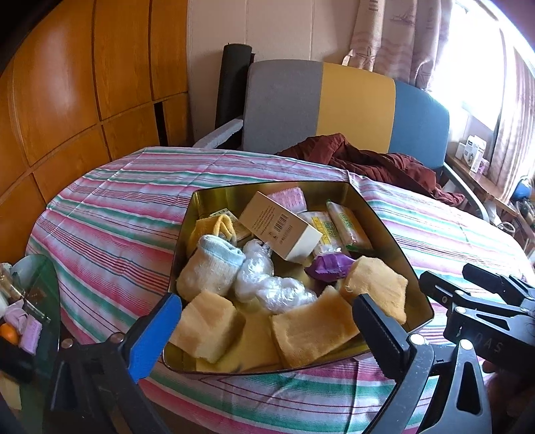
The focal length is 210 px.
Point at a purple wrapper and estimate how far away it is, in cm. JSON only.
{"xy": [329, 265], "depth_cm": 21.5}
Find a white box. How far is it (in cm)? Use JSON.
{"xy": [281, 227], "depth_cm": 24.4}
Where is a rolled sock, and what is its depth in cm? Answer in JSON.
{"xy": [214, 267], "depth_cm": 19.6}
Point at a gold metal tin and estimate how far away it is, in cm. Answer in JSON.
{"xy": [386, 248], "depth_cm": 25.2}
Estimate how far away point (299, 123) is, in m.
0.882
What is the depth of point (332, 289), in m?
0.174
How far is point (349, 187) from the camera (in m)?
0.335
